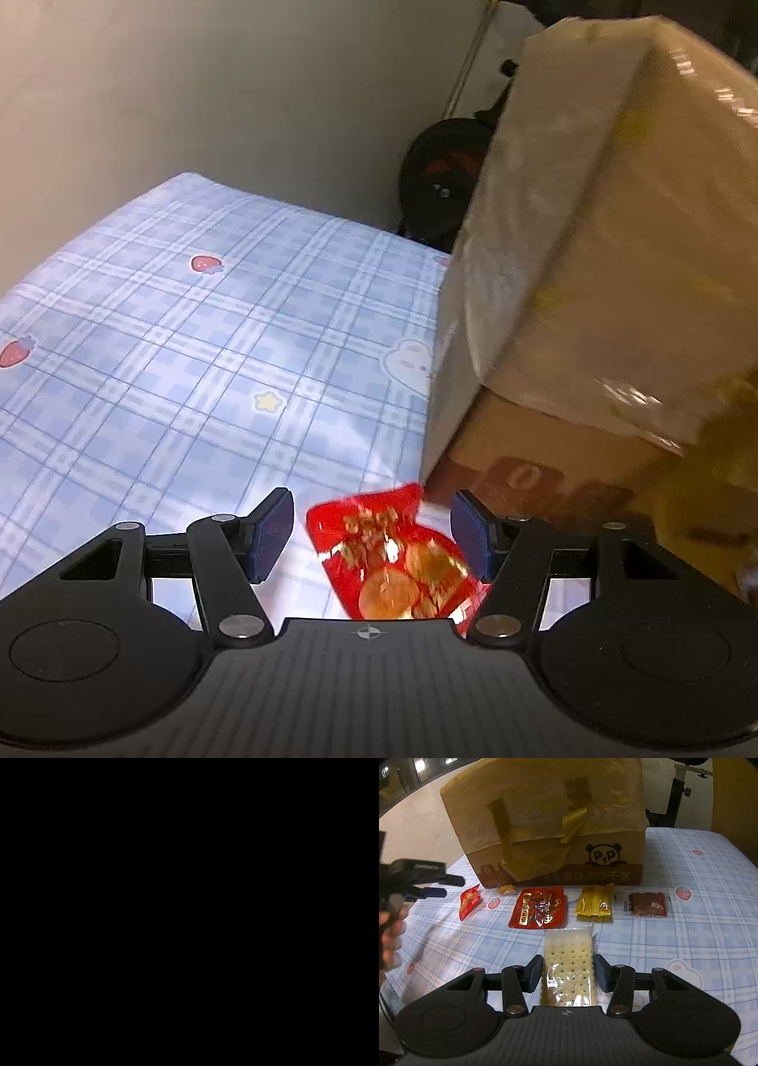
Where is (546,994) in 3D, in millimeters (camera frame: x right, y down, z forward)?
(-15, 58, 118)

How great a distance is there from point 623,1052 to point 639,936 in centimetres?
15.4

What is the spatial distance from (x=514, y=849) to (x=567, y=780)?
11.7 centimetres

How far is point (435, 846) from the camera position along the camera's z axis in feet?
2.68

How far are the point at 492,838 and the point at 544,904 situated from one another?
0.423 ft

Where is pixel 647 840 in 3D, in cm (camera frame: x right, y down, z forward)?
(17.5, -16.1, 33.4)

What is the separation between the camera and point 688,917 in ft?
0.57

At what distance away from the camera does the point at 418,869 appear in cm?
16.0

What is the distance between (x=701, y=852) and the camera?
0.27 meters

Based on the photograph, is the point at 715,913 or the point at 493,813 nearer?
the point at 715,913

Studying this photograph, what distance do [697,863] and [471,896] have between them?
41.9 cm

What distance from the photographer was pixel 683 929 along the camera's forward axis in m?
0.17

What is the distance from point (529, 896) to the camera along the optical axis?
250 mm

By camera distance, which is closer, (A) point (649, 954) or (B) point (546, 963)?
(B) point (546, 963)

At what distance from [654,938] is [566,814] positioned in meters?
0.17

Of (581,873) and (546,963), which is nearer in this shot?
(546,963)

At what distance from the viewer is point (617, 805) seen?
0.16 m

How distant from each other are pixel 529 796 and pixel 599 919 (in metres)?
0.17

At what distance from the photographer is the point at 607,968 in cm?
9.8

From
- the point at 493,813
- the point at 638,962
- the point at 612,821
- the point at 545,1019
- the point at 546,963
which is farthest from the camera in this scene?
the point at 493,813

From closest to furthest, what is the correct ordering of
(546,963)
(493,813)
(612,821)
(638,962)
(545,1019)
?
(545,1019) < (546,963) < (638,962) < (612,821) < (493,813)

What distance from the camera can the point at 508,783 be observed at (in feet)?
0.54

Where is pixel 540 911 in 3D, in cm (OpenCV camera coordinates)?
(-3.5, -0.4, 22.9)
